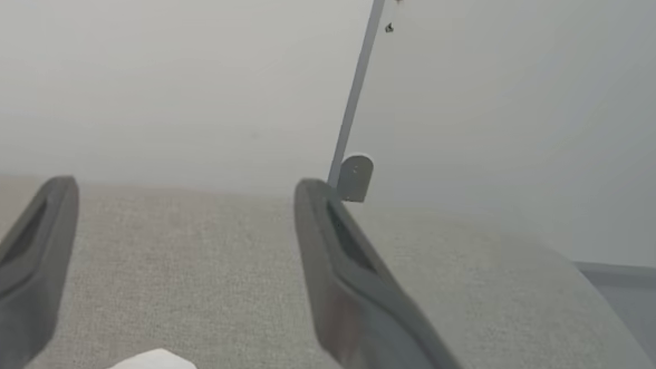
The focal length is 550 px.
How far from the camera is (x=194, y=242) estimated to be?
1.386 feet

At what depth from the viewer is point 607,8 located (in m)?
0.681

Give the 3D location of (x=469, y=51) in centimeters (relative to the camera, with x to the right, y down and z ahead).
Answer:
(16.0, -15.6, 69.2)

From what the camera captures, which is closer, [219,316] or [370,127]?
[219,316]

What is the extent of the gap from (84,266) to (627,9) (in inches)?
25.04

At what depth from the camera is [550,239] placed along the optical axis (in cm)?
91.0

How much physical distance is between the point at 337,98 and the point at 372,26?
0.088m

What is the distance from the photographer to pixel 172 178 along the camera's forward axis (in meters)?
0.672

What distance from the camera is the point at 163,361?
0.853 ft

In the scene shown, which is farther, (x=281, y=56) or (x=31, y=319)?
(x=281, y=56)

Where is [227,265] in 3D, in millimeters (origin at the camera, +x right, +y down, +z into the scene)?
(-72, 59, 410)

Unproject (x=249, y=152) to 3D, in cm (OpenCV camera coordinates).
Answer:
(-9.2, -3.7, 66.7)

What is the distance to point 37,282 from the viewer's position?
0.084 meters

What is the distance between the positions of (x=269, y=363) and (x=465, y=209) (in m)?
0.546

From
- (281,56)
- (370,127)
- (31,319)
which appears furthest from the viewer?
(370,127)

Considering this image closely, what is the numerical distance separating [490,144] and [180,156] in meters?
0.397

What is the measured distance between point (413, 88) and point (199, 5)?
29.3 cm

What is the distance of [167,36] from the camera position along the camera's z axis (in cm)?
55.3

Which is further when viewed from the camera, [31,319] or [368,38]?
[368,38]

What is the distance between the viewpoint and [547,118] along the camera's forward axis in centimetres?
76.9

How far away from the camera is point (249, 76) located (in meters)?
0.603

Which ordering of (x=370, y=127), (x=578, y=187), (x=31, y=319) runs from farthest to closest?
1. (x=578, y=187)
2. (x=370, y=127)
3. (x=31, y=319)

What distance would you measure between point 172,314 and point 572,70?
22.55 inches
